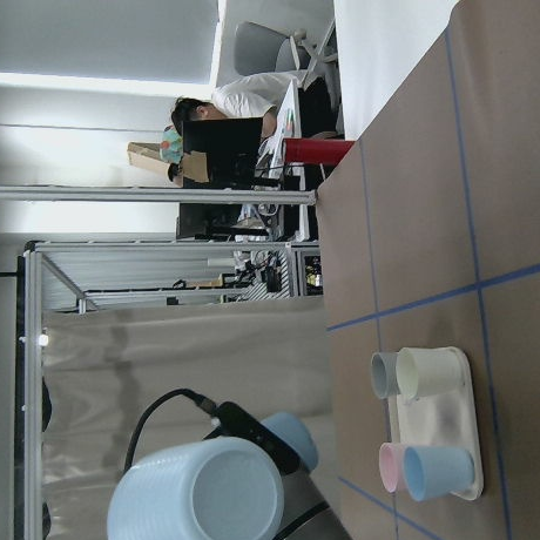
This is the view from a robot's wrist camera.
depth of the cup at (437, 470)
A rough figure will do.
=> Around 762 millimetres.
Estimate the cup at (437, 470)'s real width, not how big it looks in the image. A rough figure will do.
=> Around 67 millimetres.
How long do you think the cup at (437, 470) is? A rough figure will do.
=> Around 101 millimetres.
